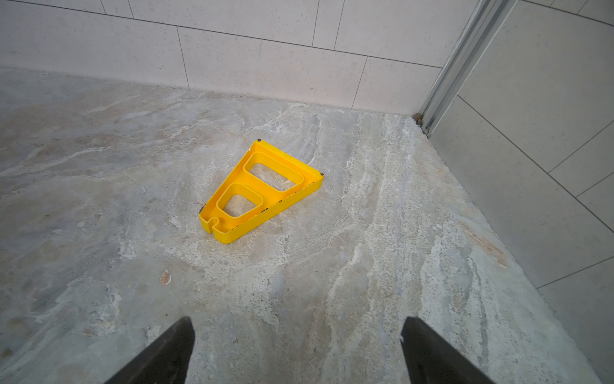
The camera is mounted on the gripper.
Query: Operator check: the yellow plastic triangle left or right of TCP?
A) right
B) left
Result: B) left
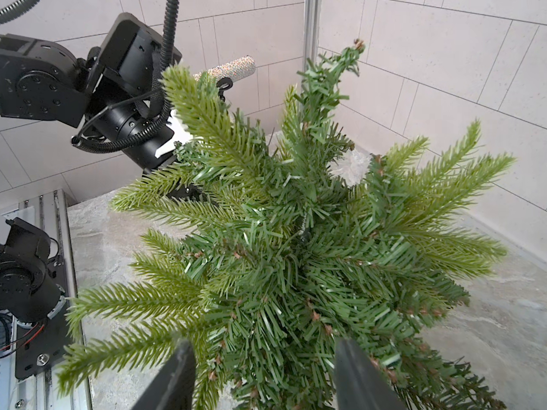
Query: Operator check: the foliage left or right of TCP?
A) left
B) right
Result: B) right
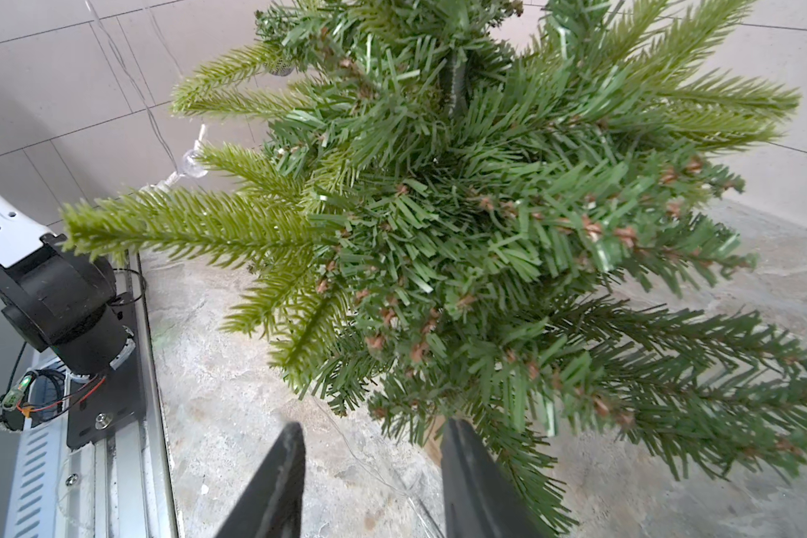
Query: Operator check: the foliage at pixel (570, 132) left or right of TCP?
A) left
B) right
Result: B) right
